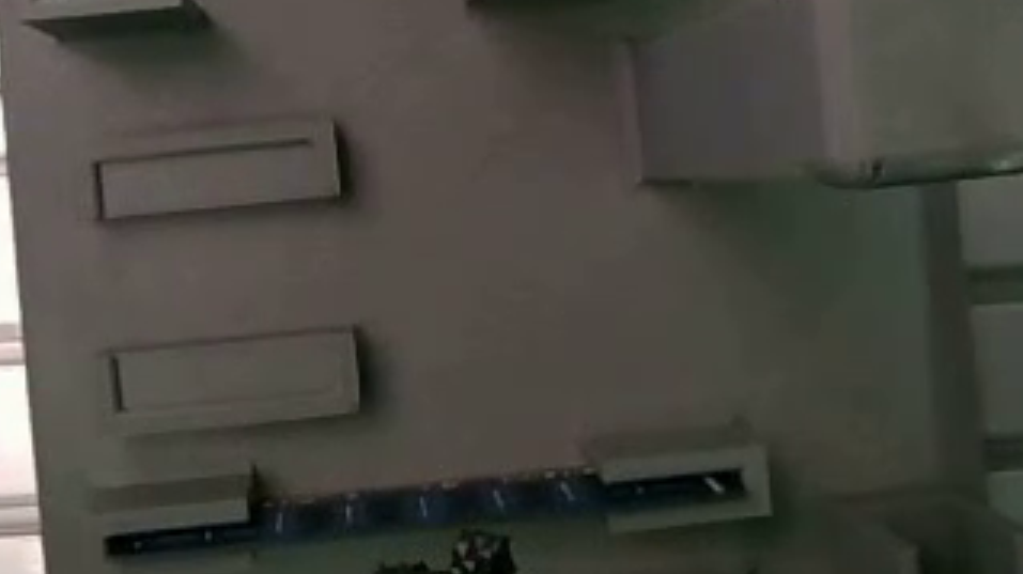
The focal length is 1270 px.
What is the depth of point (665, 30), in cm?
29.2
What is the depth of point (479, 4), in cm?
29.0
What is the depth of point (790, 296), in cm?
29.1
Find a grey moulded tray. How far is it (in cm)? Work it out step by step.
Position in the image: (456, 136)
Edge pixels: (24, 281), (952, 227)
Span in the image = √((952 - 24)² + (281 - 227)²) = 930 px
Physical span ≈ 21.4 cm
Depth = focal length · physical span / span in the image = 1270 · 21.4 / 930 = 29.2 cm
